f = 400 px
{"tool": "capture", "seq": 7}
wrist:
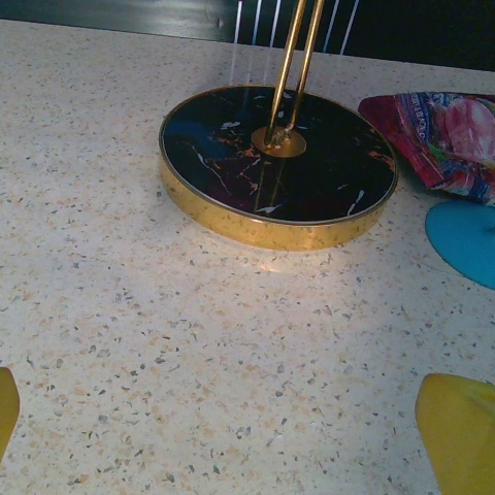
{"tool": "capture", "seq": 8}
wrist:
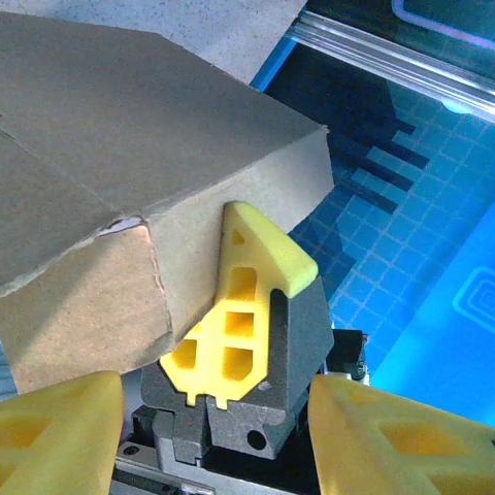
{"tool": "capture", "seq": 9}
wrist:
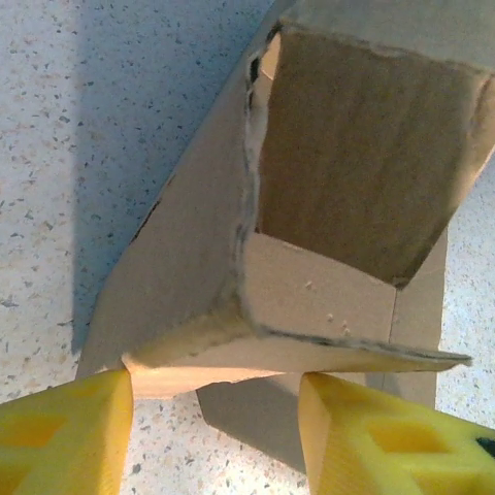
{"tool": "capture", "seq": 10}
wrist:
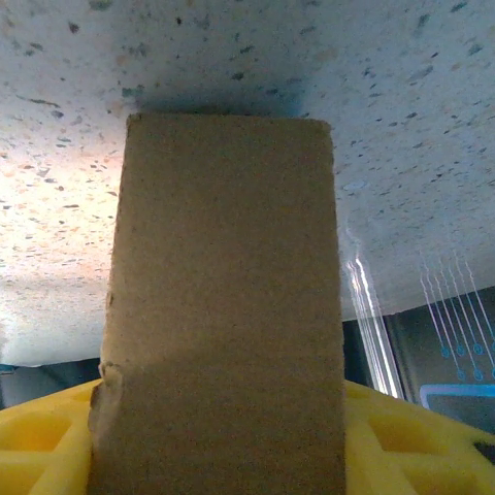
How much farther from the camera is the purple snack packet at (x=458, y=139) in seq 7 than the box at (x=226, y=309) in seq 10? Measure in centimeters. 20.8 cm.
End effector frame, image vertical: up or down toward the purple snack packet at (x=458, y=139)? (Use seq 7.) Up.
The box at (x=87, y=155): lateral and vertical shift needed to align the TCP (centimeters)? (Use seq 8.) Left 3.5 cm, up 4.6 cm.
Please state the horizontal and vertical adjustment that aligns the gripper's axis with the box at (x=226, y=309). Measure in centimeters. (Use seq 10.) Right 0.2 cm, up 3.2 cm.
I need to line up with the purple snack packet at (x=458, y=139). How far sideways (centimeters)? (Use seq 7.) Right 16.7 cm.
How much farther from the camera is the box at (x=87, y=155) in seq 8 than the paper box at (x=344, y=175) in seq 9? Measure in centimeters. 2.9 cm.
